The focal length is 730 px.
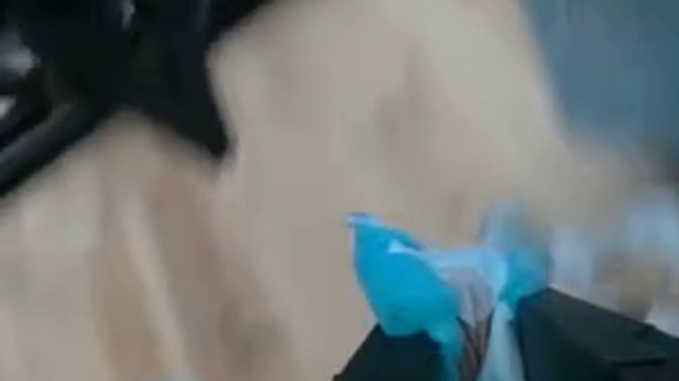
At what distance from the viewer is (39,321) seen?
573 mm

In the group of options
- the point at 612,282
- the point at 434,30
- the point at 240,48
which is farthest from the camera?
the point at 240,48

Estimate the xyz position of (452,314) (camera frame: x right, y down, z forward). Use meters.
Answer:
(0.014, 0.016, 0.092)

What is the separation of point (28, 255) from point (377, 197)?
313 millimetres

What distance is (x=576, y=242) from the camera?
0.407 meters

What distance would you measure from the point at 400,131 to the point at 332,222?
79 mm

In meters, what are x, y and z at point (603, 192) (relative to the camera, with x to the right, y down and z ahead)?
(0.156, 0.001, 0.420)

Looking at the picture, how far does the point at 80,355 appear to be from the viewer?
1.766ft

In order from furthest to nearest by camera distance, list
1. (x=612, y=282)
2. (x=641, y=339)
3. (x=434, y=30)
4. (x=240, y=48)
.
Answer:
(x=240, y=48), (x=434, y=30), (x=612, y=282), (x=641, y=339)

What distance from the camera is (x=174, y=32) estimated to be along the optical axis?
0.302m

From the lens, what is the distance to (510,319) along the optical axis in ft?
0.299

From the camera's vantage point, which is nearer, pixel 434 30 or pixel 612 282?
pixel 612 282

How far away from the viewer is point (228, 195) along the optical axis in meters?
0.550

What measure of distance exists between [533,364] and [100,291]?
526mm

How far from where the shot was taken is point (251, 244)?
20.40 inches

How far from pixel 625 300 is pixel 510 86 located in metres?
0.169

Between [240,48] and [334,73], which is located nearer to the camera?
[334,73]

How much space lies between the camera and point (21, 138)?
66.3 centimetres

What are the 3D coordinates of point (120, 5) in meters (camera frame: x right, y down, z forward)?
(-0.085, -0.073, 0.293)

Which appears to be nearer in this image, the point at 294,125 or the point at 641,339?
the point at 641,339

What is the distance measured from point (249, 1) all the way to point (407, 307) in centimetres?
57.8

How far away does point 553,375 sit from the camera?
0.243 ft

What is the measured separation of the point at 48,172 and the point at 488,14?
402 mm
